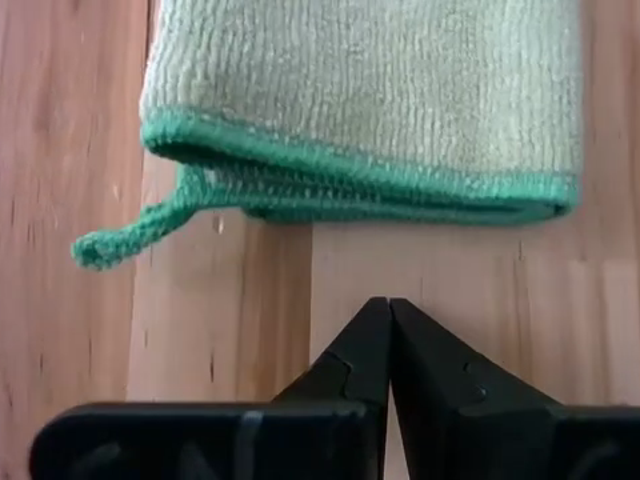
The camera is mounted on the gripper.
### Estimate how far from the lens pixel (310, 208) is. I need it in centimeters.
I'd say 10.3cm.

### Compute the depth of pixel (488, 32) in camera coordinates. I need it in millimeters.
Somewhere near 102mm.

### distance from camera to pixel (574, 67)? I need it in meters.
About 0.099m from the camera.

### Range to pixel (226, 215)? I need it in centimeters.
Looks like 11.0cm.

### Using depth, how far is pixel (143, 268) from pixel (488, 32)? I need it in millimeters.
They're about 102mm apart.

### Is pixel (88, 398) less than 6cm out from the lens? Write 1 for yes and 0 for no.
0

